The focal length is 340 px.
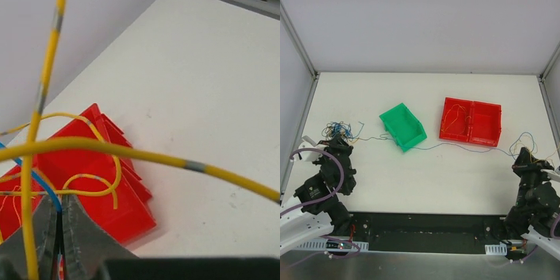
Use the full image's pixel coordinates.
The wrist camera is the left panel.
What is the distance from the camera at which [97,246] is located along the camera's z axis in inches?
3.31

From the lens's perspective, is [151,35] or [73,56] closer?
[151,35]

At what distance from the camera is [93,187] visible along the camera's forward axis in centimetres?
48.6

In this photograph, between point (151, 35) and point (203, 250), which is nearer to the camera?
point (203, 250)

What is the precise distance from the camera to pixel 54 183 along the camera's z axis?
481mm

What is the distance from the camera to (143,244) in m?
0.393

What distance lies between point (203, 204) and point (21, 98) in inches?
18.85

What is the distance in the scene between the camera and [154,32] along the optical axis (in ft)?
2.116

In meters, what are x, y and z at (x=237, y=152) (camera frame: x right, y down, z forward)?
(0.101, 0.014, 0.400)

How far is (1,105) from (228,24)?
454mm

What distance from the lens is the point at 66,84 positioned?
731 millimetres

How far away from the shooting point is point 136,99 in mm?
559

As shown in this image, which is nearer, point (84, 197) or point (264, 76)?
point (264, 76)

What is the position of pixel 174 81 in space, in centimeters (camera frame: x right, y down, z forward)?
(4.6, -8.6, 53.2)

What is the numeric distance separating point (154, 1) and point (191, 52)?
0.228 metres

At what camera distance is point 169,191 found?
417mm

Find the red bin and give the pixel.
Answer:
(107, 209)

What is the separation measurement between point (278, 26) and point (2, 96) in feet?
1.649
